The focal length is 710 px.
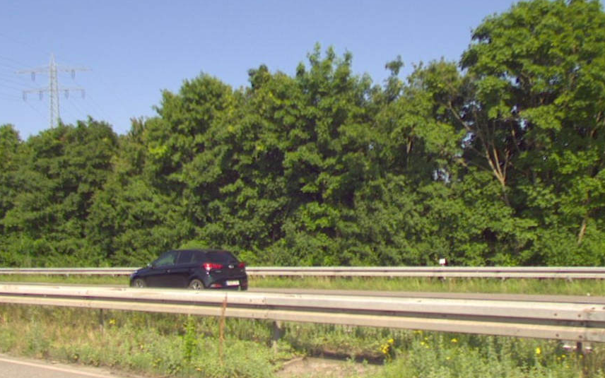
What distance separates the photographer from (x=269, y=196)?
32.0m

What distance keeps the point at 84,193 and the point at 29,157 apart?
26.6ft

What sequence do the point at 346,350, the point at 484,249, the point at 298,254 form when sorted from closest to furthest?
the point at 346,350, the point at 484,249, the point at 298,254

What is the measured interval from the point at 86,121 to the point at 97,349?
35736 millimetres

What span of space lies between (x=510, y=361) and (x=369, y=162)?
21664mm

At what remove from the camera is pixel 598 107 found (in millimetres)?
22792

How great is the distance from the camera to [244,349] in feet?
30.6

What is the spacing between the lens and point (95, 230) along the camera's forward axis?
4100cm

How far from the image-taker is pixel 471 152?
98.1 feet

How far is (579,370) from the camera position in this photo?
688 centimetres

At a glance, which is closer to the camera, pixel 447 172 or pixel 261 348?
pixel 261 348

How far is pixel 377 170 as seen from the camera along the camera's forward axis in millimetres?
27995

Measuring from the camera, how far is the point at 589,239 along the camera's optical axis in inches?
946

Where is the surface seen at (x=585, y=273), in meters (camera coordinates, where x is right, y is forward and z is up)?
(7.99, 20.25, -2.35)

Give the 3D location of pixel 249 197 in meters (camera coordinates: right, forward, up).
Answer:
(-2.46, 32.12, -0.38)

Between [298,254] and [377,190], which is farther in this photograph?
[298,254]

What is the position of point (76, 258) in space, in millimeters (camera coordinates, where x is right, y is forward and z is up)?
(-13465, 41186, -4036)

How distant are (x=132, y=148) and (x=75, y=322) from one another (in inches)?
1016

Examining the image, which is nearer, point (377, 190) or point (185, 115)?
point (377, 190)

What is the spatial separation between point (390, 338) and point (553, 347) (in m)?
2.08

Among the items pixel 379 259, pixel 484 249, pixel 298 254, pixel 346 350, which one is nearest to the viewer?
pixel 346 350

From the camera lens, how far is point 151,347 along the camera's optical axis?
10028 millimetres

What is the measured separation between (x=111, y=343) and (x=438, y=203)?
726 inches
